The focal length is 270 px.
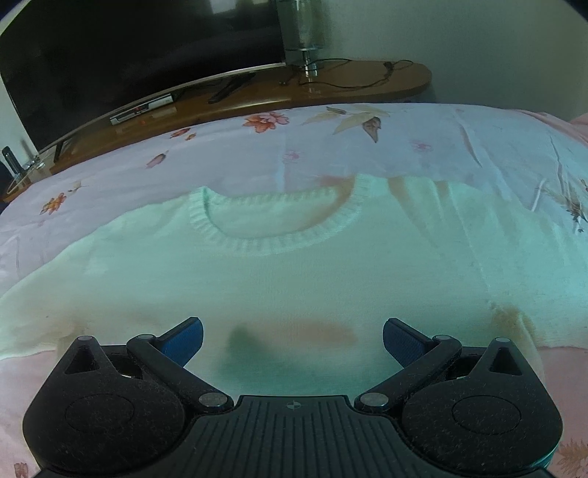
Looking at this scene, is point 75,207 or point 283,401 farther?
point 75,207

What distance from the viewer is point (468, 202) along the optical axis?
0.733 ft

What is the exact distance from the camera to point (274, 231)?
230 mm

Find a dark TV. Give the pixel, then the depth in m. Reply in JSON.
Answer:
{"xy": [129, 51], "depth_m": 0.581}

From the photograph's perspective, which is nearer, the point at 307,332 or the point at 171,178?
the point at 307,332

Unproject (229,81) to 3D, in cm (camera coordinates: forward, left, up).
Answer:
(76.0, 21.4, 57.0)

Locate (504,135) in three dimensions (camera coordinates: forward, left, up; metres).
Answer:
(0.296, -0.320, 0.180)

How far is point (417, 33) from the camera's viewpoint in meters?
0.712

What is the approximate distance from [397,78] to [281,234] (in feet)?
2.519

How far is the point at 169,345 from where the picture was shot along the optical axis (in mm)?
100

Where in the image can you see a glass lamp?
(299,33)

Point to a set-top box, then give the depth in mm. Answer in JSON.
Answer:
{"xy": [141, 110], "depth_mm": 771}

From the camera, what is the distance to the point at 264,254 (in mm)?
214

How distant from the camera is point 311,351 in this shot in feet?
0.518

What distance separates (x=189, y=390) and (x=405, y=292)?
0.496ft

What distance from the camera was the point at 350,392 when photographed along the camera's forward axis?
13.9 centimetres

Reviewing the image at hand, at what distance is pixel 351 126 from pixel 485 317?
280 mm

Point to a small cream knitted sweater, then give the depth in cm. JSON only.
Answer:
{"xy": [294, 279], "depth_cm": 19.4}

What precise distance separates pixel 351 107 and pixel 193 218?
0.280 m

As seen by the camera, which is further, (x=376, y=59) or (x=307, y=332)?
(x=376, y=59)

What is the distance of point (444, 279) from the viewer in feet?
0.573

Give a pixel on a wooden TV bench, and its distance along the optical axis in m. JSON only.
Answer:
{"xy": [294, 92], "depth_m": 0.655}
